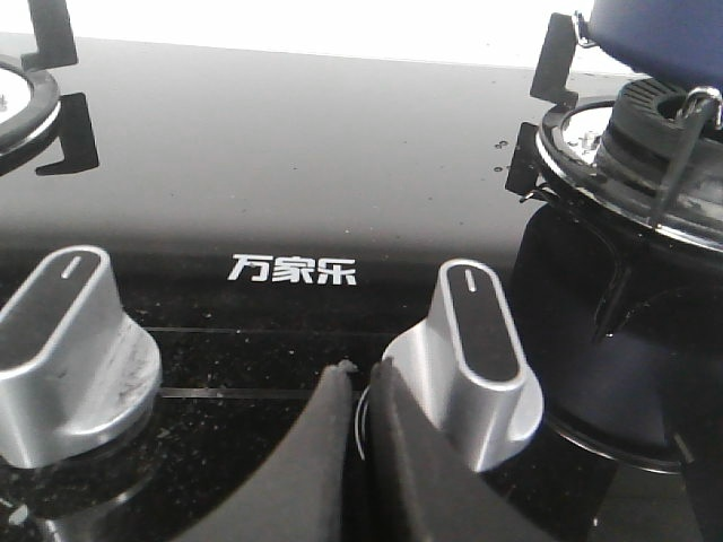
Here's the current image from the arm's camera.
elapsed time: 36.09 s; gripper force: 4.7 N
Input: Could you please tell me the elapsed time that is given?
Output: The elapsed time is 36.09 s.
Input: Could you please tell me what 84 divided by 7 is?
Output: 84 divided by 7 is 12.
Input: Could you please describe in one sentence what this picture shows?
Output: It shows a close-up of a glossy black gas stove with two silver control knobs, parts of two burners, a blue piece of cookware at the upper right, and dark gripper fingers at the bottom.
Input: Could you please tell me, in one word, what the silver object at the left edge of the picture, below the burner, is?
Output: Knob
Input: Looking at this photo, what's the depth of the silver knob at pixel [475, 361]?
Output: 12.2 centimeters.
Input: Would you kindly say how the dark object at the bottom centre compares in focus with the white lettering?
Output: The dark object at the bottom centre looks blurry, while the white lettering is fairly sharp.
